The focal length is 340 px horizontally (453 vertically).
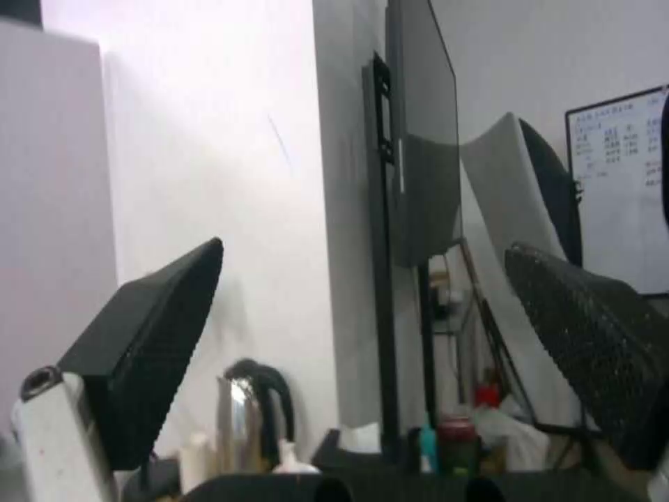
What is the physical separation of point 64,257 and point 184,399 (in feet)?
1.658

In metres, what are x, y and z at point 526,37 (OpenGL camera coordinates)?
(1.451, 1.196, -2.546)

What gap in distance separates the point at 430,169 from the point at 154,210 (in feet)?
2.831

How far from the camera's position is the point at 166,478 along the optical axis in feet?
2.839

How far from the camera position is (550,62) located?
248.5cm

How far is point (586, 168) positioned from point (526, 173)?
1.359 m

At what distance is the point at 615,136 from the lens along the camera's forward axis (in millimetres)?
2241

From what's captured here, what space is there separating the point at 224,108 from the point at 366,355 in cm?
66.2

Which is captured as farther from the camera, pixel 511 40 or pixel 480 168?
pixel 511 40

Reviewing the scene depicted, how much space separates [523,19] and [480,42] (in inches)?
12.22

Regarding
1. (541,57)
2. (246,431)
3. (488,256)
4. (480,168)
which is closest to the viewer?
(246,431)

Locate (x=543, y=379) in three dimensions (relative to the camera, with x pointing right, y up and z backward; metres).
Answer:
(1.723, -0.816, -2.777)

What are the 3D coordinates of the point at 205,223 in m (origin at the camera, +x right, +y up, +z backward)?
(-0.379, 0.055, -0.997)

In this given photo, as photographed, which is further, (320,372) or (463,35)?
(463,35)

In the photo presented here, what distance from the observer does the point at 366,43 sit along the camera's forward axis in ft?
3.417

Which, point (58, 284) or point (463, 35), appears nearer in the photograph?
point (58, 284)

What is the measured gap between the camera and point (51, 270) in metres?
1.038

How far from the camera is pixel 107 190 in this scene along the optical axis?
45.76 inches

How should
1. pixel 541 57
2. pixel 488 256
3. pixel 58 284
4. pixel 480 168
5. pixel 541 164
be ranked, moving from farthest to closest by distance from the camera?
pixel 488 256 > pixel 541 57 > pixel 480 168 > pixel 541 164 > pixel 58 284

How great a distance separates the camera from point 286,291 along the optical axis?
0.893 m

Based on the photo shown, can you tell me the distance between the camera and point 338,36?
0.905m

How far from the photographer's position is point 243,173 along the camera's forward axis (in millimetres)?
928

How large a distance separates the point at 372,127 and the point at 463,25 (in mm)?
2374
